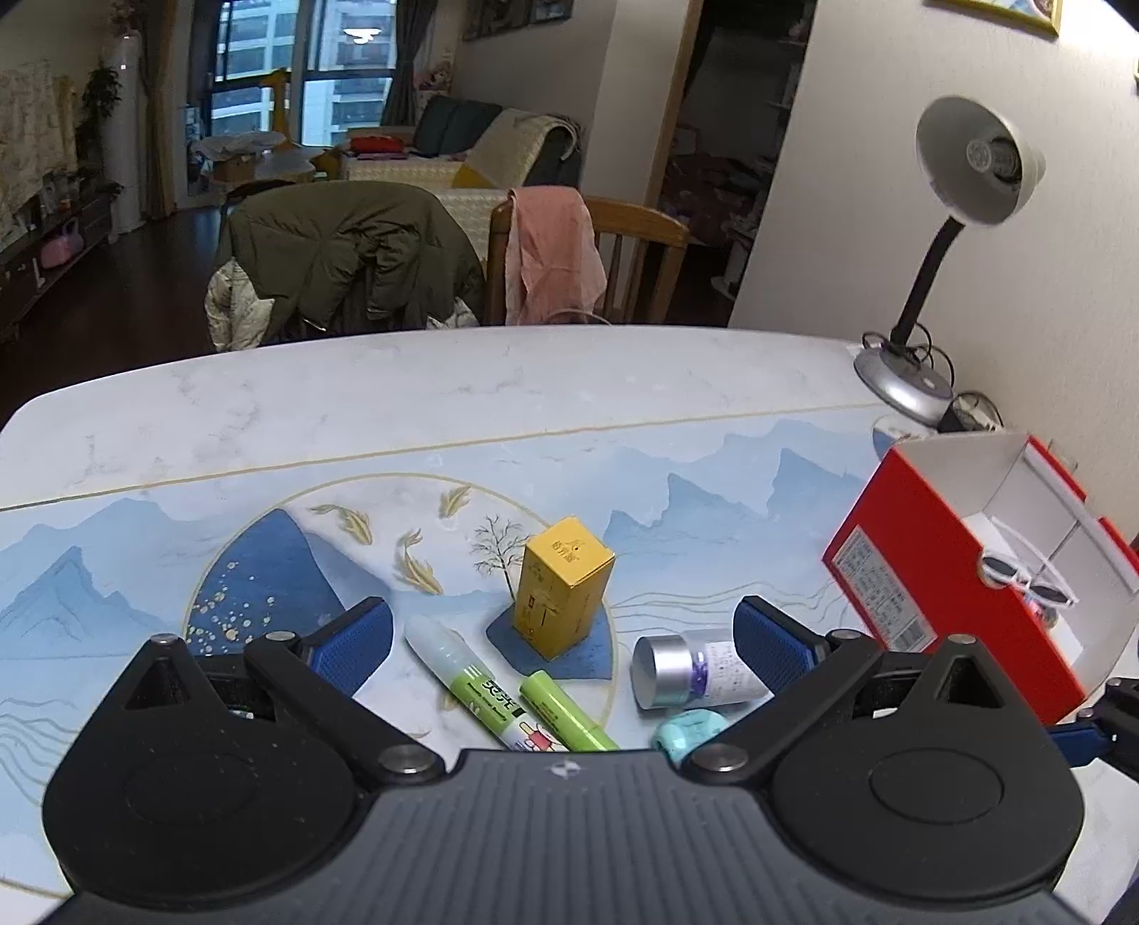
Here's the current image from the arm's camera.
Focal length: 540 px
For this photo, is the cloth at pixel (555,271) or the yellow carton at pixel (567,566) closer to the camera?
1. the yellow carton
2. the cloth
1

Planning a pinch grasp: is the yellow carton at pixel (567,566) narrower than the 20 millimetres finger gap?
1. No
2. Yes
1

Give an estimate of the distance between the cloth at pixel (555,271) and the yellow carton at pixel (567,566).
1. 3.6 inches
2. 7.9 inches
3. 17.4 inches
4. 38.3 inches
4

